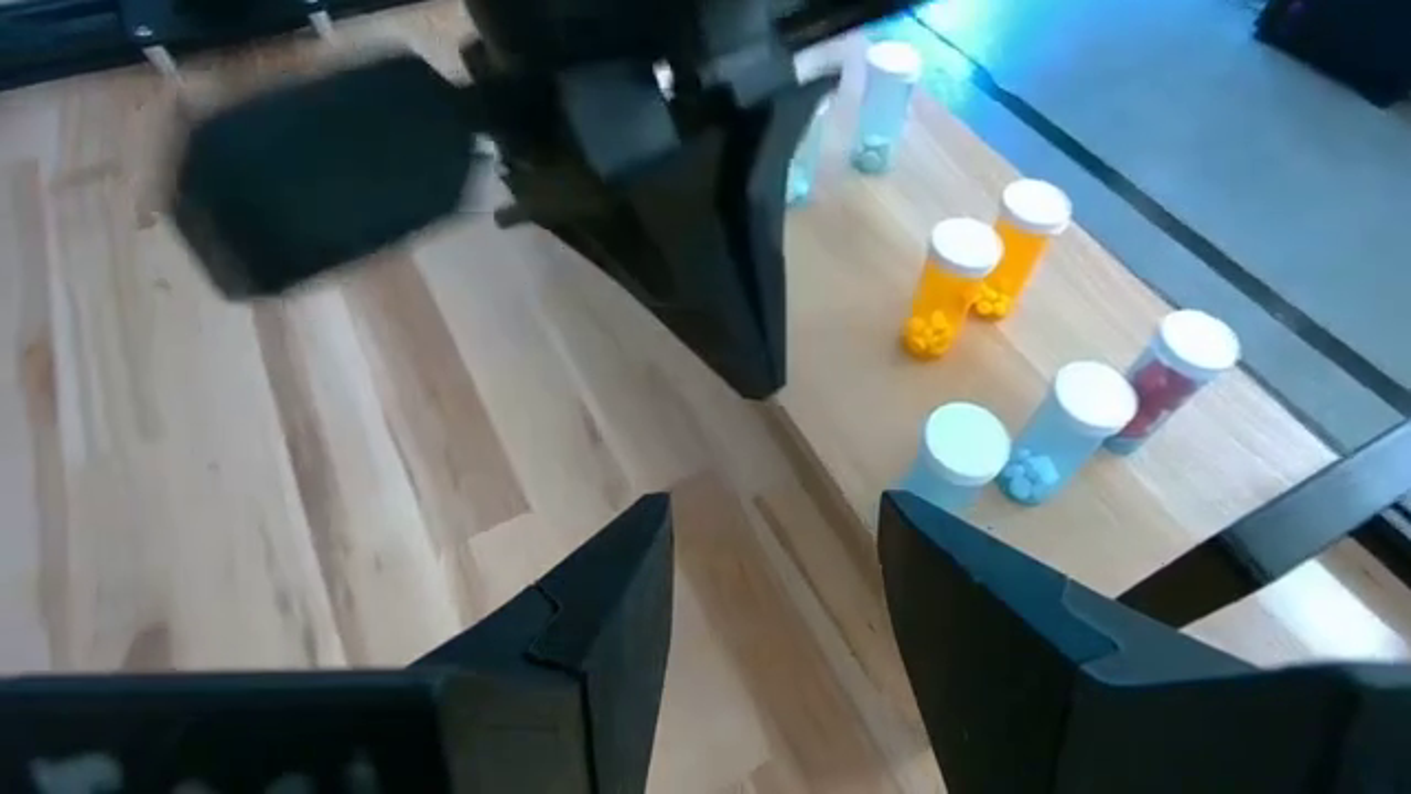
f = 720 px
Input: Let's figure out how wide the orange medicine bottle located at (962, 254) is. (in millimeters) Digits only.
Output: 23
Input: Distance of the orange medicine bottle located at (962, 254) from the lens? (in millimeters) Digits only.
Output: 267
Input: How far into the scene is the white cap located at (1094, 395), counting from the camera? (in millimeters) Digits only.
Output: 232
